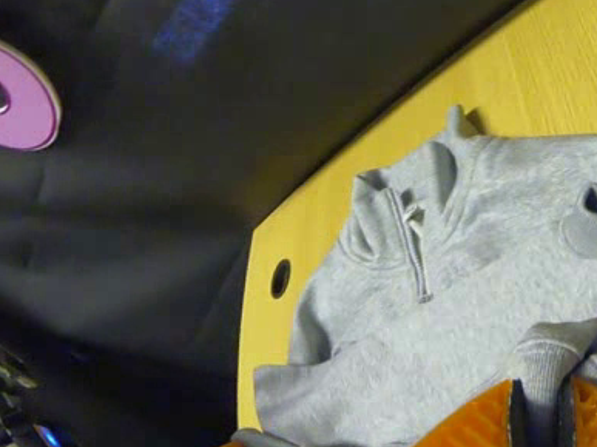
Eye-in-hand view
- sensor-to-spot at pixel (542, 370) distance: 0.127 m
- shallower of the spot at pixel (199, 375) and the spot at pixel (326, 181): The spot at pixel (326, 181)
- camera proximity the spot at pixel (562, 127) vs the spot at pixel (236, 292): The spot at pixel (562, 127)
